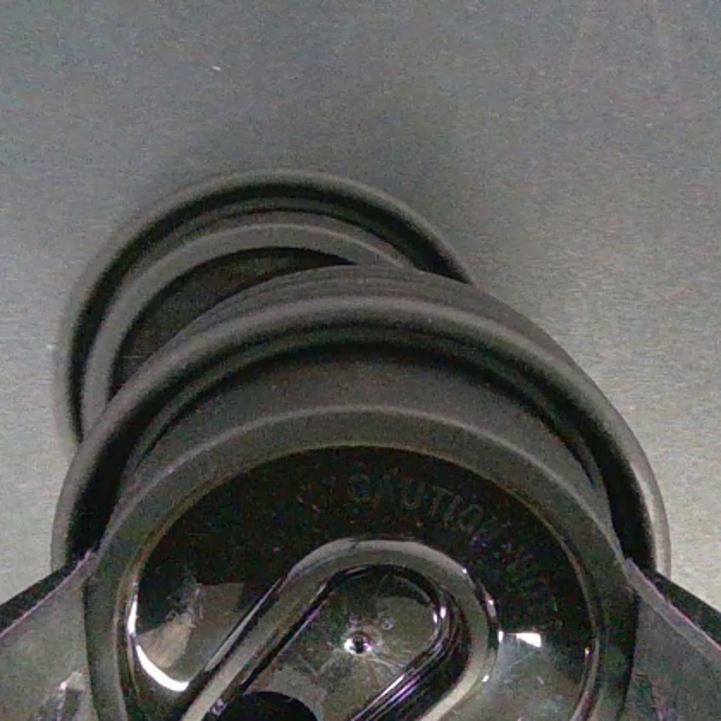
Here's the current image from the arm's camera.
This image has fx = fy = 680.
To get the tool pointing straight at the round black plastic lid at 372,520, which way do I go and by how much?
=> Right 0.1 centimeters / up 1.9 centimeters
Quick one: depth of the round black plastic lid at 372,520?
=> Approx. 8.2 centimeters
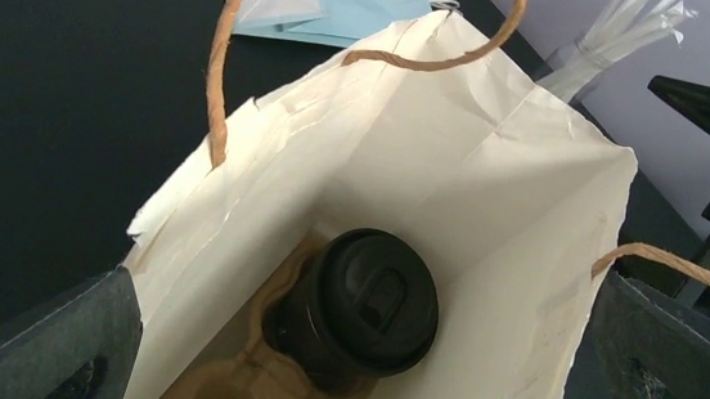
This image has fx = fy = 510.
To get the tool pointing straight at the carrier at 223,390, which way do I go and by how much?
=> Left 9.2 centimeters / down 21.3 centimeters
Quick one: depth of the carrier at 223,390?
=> Approx. 31.6 centimeters
